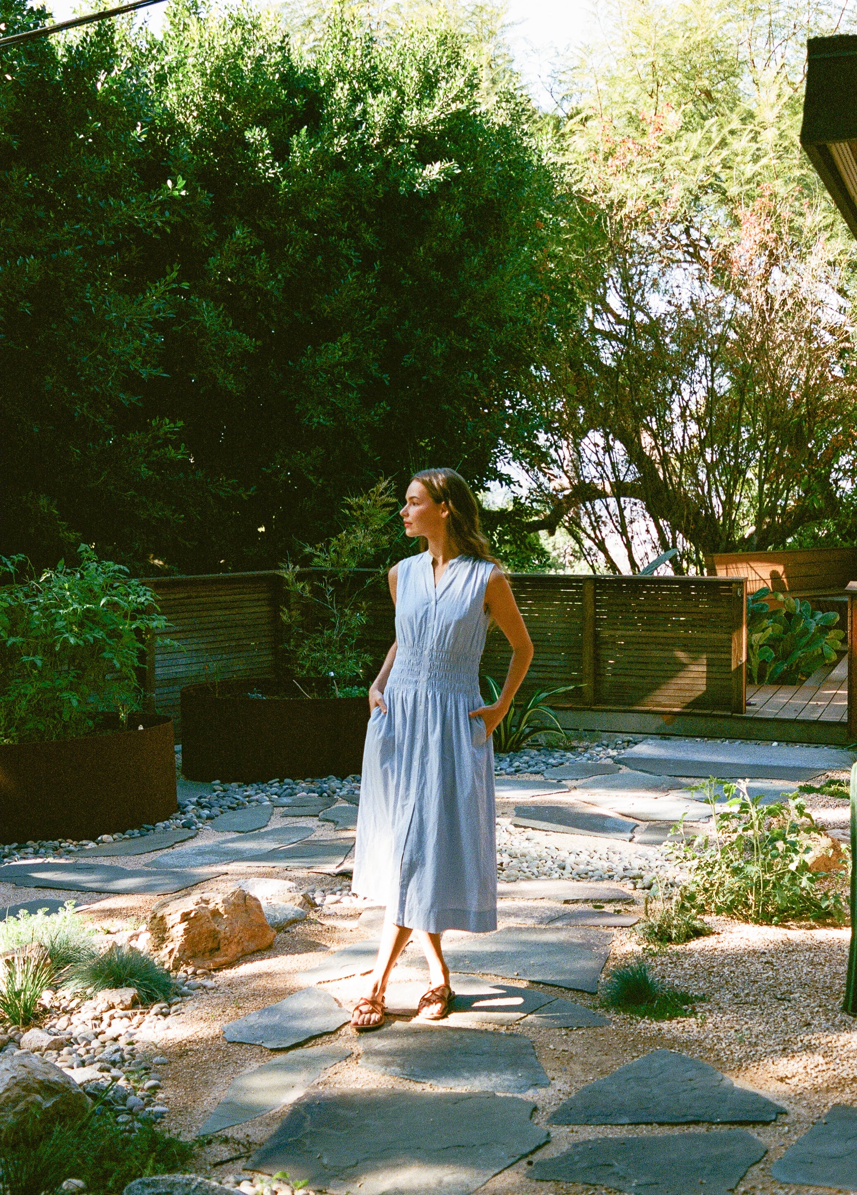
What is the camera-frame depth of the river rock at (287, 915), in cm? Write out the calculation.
Edges: (264, 916), (306, 916)
True size across the line of sight: about 16.1 cm
Apparent size = 306 - 264 = 42 px
Focal length: about 1110 px
Depth = focal length * true size / apparent size = 1110 * 16.1 / 42 = 425.5 cm
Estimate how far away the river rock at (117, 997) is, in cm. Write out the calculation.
Edges: (95, 1001), (139, 998)
True size across the line of sight: about 13.9 cm
Apparent size = sqrt((139 - 95)^2 + (1001 - 998)^2) = 44 px
Depth = focal length * true size / apparent size = 1110 * 13.9 / 44 = 350.7 cm
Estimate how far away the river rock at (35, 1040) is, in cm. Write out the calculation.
Edges: (19, 1040), (54, 1040)
True size across the line of sight: about 9.8 cm
Apparent size = 54 - 19 = 35 px
Depth = focal length * true size / apparent size = 1110 * 9.8 / 35 = 310.8 cm
